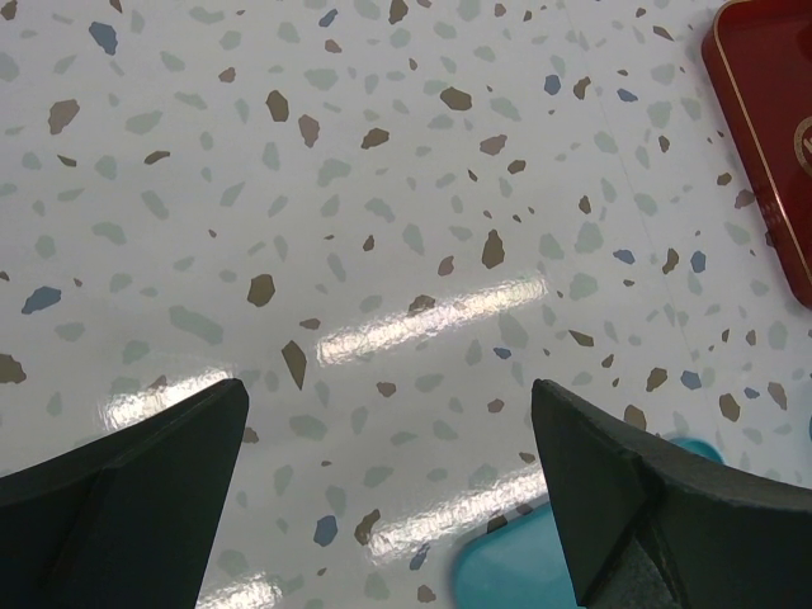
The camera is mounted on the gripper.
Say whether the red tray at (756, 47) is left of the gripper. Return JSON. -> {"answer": false}
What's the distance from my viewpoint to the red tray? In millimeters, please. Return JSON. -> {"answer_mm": 373}
